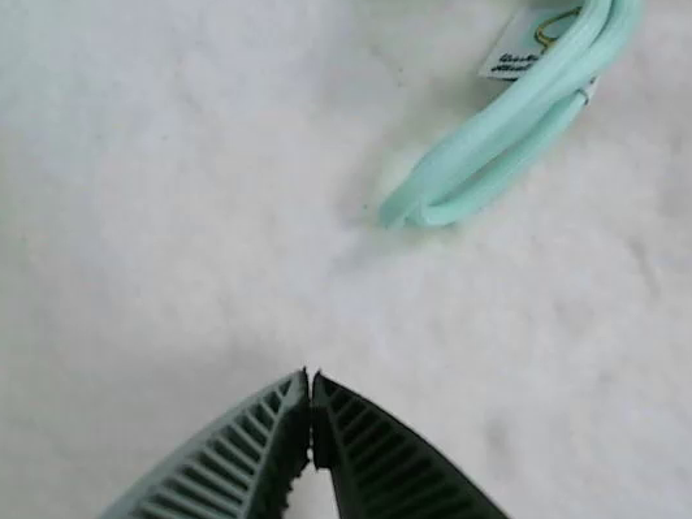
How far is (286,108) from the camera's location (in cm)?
18.6

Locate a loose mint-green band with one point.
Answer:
(510, 121)

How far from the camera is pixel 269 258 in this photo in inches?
6.87

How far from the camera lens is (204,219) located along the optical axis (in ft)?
0.588

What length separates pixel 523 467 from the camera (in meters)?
0.154

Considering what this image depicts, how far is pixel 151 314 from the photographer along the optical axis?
171 mm

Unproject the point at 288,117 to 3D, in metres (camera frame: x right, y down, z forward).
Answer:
(-0.018, -0.044, 0.185)

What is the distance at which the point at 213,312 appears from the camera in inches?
6.72

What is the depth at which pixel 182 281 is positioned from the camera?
174mm

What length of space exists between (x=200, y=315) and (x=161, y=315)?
0.011m

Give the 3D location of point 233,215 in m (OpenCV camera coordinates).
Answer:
(-0.034, -0.013, 0.178)

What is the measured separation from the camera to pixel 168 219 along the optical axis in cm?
18.0
